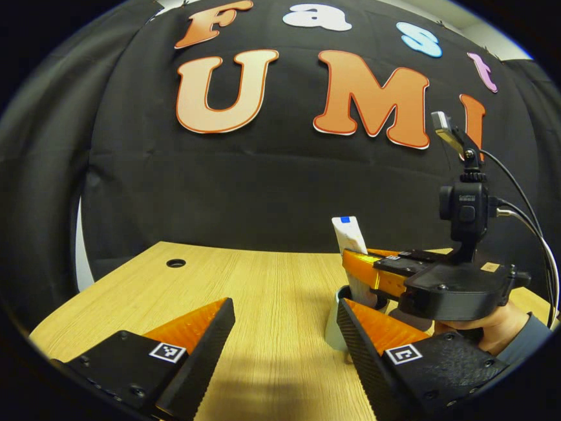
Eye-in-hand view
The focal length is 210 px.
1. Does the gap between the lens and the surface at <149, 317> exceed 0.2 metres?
Yes.
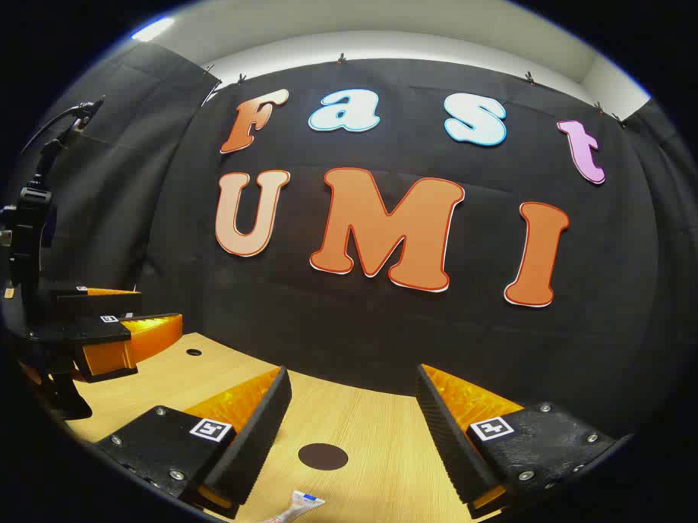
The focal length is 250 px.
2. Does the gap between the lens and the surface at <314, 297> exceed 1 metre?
No.
